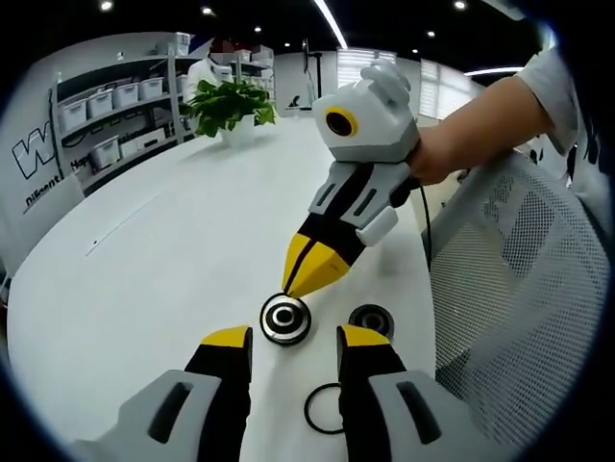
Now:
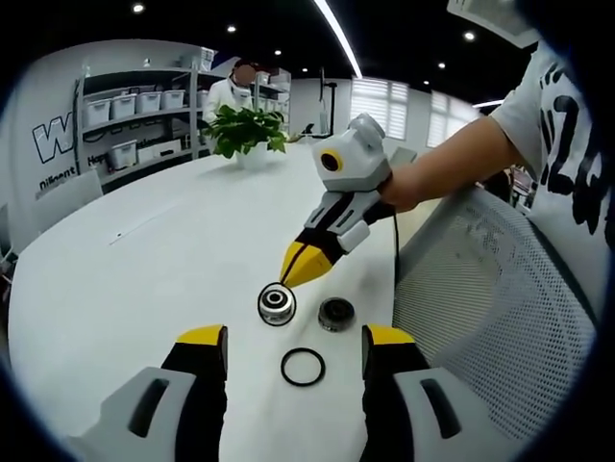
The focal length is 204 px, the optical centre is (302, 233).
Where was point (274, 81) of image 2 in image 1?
[256, 58]
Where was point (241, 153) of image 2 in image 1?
[226, 130]
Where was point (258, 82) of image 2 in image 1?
[240, 60]
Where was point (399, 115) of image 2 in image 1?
hidden
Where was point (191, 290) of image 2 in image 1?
[174, 308]
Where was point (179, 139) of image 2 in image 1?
[162, 127]
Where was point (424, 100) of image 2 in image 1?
[413, 69]
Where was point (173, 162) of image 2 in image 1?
[157, 151]
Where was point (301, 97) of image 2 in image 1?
[285, 72]
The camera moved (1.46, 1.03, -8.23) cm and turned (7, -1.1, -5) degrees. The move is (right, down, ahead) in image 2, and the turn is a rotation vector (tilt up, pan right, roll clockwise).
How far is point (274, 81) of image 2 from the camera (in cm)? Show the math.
Same point in image 1: (256, 58)
Lens distortion: too large to triangulate
Depth by eye ~ 343.9 cm
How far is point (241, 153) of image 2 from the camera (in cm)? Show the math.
Same point in image 1: (226, 130)
Lens distortion: too large to triangulate
Depth by eye ~ 81.8 cm
